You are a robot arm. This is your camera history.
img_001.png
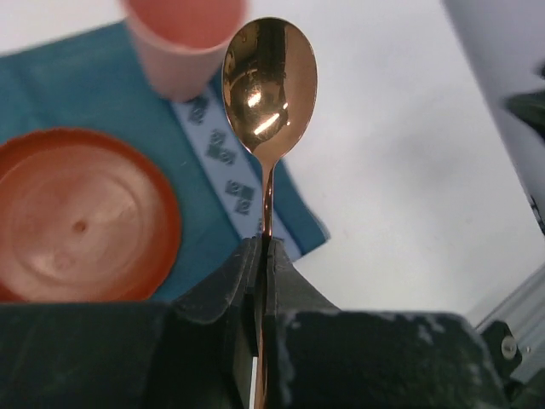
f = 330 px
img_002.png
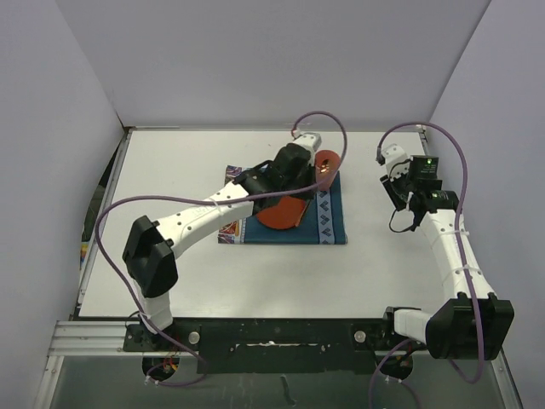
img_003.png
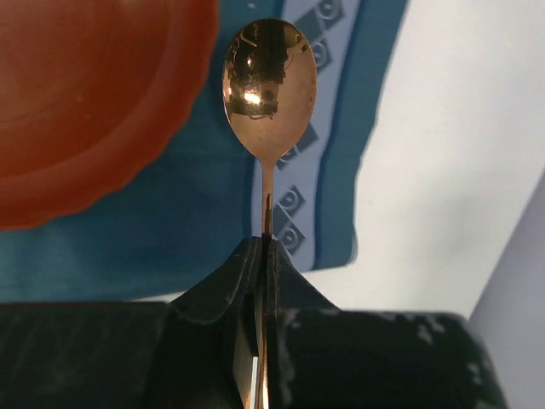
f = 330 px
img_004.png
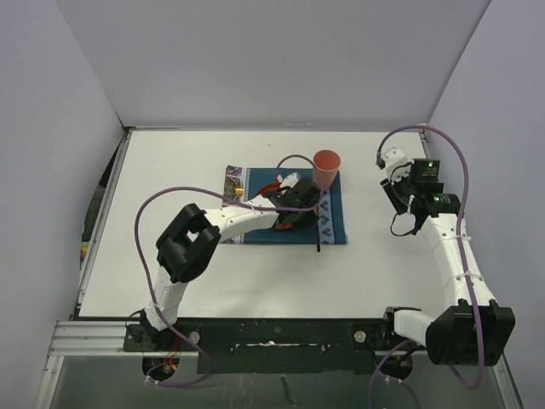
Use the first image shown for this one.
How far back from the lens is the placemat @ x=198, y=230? 13.2 in
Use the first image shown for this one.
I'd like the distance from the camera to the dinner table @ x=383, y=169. 16.4 in
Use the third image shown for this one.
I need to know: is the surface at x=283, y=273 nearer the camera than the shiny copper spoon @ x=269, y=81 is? yes
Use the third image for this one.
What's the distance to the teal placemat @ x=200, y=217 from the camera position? 6.9 in
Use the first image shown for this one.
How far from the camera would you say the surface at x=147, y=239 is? 12.5 in
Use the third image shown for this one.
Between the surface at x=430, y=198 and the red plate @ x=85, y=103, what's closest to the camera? the red plate @ x=85, y=103
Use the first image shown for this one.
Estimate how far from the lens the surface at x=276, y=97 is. 5.5 in
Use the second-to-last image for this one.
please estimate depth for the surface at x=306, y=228 8.5 in
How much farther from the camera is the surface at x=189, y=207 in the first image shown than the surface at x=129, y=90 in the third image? 7.9 in
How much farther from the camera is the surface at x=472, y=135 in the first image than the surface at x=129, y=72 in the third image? 13.3 in
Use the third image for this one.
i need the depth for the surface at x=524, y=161 14.5 in
